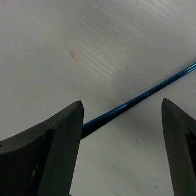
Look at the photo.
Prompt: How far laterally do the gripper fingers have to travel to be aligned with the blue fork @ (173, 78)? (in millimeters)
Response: right: 41

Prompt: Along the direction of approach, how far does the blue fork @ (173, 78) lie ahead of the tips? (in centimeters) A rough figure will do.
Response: 3

